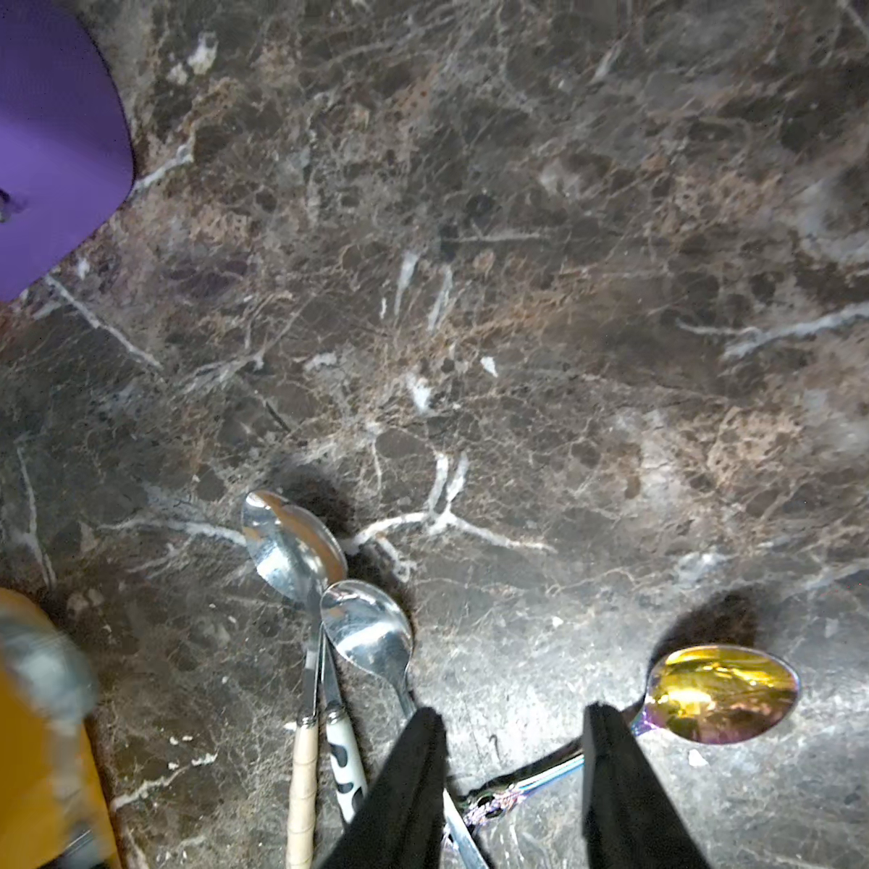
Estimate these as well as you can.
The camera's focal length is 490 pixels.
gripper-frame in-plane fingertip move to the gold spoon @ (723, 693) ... Right: 7.0 cm, then down: 5.3 cm.
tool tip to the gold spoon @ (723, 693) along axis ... 4.8 cm.
